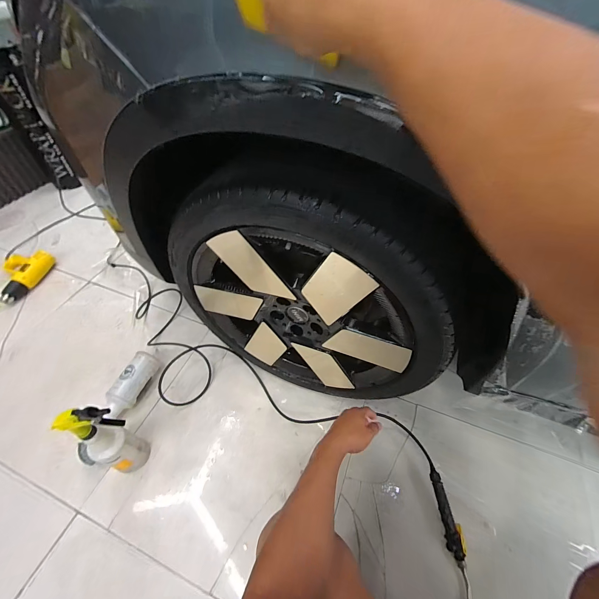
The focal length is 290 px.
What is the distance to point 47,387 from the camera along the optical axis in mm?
968

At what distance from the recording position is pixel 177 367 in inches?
37.09

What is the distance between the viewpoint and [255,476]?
2.632 ft

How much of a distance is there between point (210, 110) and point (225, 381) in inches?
29.92

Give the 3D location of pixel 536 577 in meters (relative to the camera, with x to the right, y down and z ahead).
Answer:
(0.511, 0.599, 0.620)

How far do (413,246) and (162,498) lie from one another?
0.88 m

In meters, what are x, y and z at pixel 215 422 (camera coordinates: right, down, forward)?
(-0.254, 0.370, 0.866)

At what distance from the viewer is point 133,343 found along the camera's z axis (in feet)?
3.35

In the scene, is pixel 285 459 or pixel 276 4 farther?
pixel 285 459

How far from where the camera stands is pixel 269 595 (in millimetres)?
357

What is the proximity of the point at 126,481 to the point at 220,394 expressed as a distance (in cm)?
31.7

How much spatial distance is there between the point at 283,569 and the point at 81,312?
1.15 m

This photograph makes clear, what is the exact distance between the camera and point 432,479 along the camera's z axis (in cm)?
73.0

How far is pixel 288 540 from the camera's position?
398mm

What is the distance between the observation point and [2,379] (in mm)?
959

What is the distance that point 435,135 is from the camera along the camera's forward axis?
16.6 cm

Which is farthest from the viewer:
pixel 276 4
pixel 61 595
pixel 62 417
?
pixel 61 595

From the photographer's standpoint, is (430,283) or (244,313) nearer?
(430,283)

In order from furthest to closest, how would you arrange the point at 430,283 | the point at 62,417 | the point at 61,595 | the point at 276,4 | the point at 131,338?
the point at 131,338
the point at 61,595
the point at 62,417
the point at 430,283
the point at 276,4

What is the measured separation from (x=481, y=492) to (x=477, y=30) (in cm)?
95.7

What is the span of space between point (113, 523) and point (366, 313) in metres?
0.83

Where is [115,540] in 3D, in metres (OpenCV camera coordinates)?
(-0.456, 0.597, 0.715)
